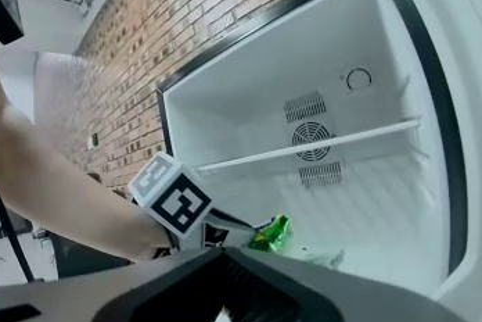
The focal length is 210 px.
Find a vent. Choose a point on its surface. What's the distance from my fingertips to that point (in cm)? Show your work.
Where the fingertips would meet: at (209, 235), depth ≈ 10.7 cm
Vent: at (308, 106), depth ≈ 39.3 cm
Ahead = object depth - fingertip depth = 39.3 - 10.7 = 28.6 cm
Right of the fingertips ≈ 17.8 cm
Down from the fingertips ≈ -11.4 cm
Straight-line distance = √(ahead² + right² + down²) = √(28.6² + 17.8² + (-11.4)²) = 35.6 cm
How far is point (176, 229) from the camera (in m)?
0.213
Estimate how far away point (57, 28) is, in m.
1.551
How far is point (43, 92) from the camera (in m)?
2.752
